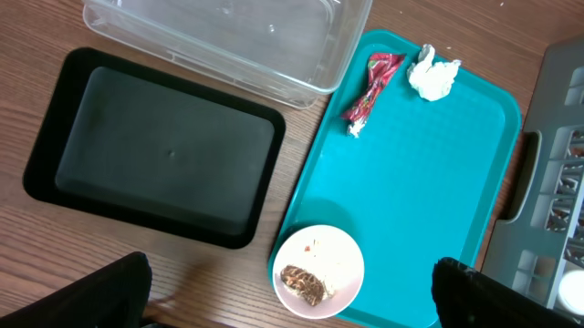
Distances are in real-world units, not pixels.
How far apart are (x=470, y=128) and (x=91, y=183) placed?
0.553 meters

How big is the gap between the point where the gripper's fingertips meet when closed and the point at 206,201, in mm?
324

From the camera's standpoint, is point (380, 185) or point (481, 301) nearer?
point (481, 301)

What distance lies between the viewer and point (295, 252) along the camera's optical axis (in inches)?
15.94

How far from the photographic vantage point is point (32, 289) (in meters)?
0.362

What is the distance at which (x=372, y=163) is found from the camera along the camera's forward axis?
440 mm

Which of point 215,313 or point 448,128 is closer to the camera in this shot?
point 215,313

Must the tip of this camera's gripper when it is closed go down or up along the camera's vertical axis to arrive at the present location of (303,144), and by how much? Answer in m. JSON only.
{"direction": "up", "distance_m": 0.063}

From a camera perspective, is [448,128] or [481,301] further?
[448,128]

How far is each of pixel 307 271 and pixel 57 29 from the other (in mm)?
449

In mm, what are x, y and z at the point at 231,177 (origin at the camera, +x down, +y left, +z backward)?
(17, 84, -404)

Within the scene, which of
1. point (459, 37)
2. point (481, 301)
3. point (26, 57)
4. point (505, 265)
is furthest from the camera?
point (459, 37)

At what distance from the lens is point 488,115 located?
475mm

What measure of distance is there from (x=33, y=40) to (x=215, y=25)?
0.222 m

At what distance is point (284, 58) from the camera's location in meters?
0.418

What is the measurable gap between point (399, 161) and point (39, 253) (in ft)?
1.625

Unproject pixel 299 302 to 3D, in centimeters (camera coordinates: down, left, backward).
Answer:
(18.2, -0.9, -39.2)

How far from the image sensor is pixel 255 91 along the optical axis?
0.406 metres

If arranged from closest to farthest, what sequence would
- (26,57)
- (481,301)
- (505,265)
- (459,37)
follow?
1. (481,301)
2. (26,57)
3. (505,265)
4. (459,37)

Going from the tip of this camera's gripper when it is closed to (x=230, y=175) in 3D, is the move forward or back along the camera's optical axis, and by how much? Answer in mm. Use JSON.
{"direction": "forward", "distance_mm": 309}

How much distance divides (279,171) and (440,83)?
265 mm

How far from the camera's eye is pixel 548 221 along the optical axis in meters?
0.408

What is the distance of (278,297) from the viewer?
0.376 meters

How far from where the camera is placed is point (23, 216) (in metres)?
0.360

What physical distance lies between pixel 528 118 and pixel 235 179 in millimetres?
487

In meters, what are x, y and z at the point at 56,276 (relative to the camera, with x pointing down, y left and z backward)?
(0.140, 0.295, -0.366)

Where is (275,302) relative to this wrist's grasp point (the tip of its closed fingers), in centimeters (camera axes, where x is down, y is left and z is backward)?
(15.9, 2.4, -31.9)
